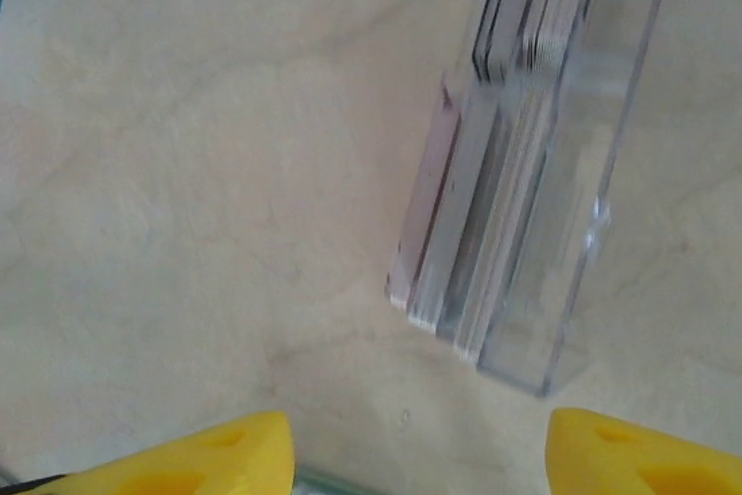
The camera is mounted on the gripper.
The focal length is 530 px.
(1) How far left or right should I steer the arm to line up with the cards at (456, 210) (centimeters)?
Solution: Best guess: 1.5 centimetres to the right.
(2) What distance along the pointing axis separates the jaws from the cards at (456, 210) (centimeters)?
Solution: Close to 11.1 centimetres.
